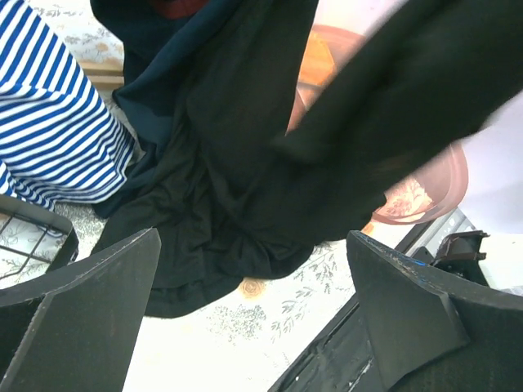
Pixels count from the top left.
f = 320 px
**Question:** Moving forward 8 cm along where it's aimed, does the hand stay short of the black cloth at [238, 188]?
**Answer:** Yes.

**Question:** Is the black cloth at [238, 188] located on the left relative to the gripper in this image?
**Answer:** Yes.

